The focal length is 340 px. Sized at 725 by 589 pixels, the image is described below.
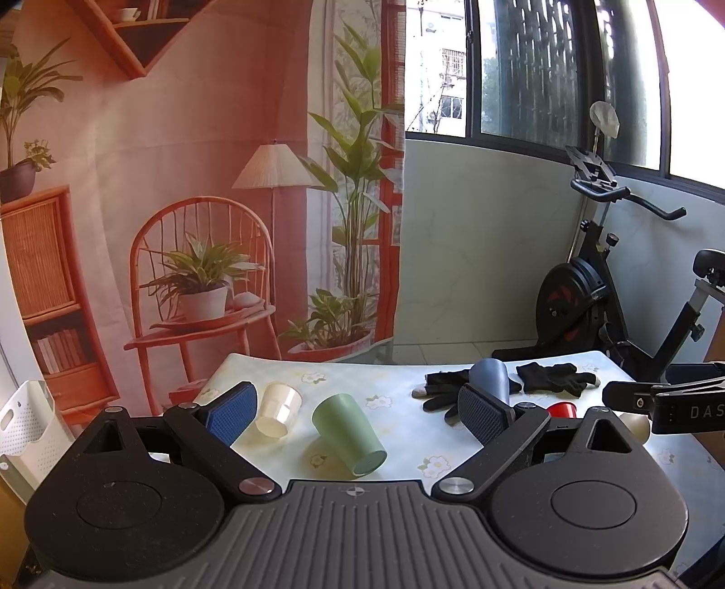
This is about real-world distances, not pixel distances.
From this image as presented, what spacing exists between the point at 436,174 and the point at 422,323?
70.3cm

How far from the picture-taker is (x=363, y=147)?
0.979 meters

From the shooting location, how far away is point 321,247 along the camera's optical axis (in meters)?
1.022

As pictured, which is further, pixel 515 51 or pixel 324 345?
pixel 515 51

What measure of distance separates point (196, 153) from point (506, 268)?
4.662 ft

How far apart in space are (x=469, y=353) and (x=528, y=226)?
0.697m

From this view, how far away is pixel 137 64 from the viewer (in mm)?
508

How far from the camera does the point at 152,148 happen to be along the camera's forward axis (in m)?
0.622

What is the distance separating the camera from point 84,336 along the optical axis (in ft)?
2.096

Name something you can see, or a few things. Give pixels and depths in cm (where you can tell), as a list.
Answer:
- white basket [27, 431]
- flowered table [399, 434]: 48.1 cm
- white cup [277, 410]: 45.3 cm
- green cup [347, 436]: 40.9 cm

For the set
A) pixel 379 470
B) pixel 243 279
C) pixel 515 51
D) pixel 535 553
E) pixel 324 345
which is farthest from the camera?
pixel 515 51

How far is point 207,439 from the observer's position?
7.7 cm

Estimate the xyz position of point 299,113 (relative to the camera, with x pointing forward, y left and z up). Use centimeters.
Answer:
(81.6, 15.8, 53.1)

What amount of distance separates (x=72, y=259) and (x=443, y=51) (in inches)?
65.43

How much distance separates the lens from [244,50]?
649 millimetres

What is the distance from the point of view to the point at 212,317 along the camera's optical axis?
0.871m

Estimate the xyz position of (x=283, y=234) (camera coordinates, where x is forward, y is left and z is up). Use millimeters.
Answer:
(928, 207, 201)

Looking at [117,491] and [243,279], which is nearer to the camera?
[117,491]
